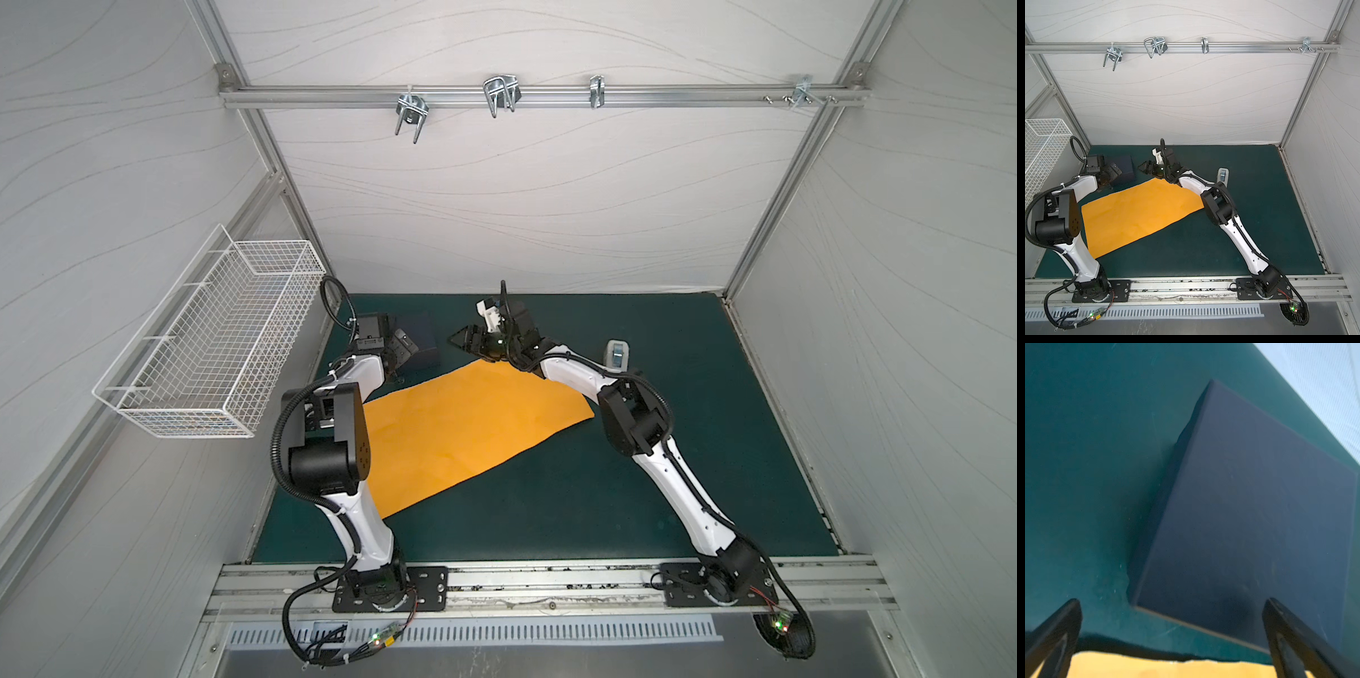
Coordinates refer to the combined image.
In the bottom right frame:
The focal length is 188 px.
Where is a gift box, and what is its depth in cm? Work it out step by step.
Position in the image: (1254, 522)
Opposite edges: (1221, 637), (1299, 436)
Size in the image = √((1299 - 1221)² + (637 - 436)²) = 216 px
Real size ≈ 13.0 cm
Distance = focal length · real size / size in the image = 188 · 13.0 / 216 = 11.3 cm
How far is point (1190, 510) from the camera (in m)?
0.098
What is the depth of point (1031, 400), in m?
0.154
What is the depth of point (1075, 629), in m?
0.092
